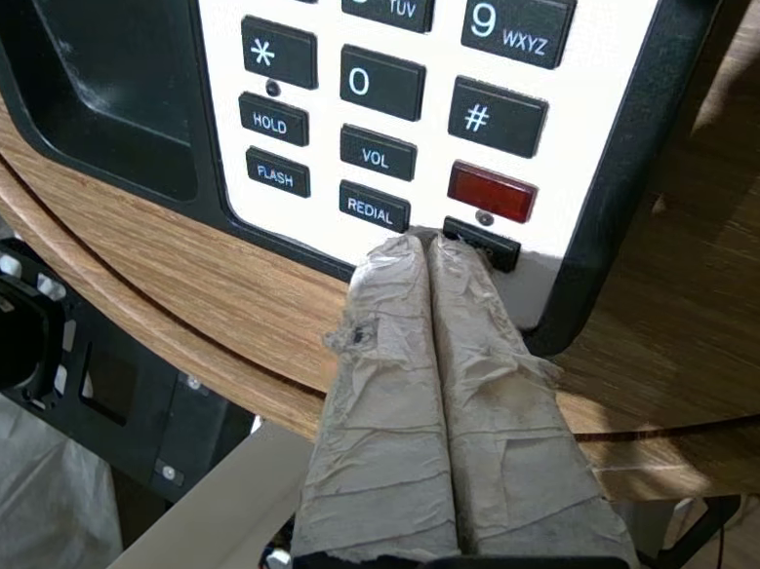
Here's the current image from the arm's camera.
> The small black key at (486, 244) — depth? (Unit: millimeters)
Looks like 119 mm.
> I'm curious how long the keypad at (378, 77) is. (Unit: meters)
Roughly 0.015 m.
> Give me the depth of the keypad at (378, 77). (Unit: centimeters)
The depth is 10.5 cm.
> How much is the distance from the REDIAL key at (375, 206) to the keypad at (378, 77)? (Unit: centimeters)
It comes to 2.7 cm.
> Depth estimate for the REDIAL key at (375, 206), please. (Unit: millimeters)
Depth: 125 mm.
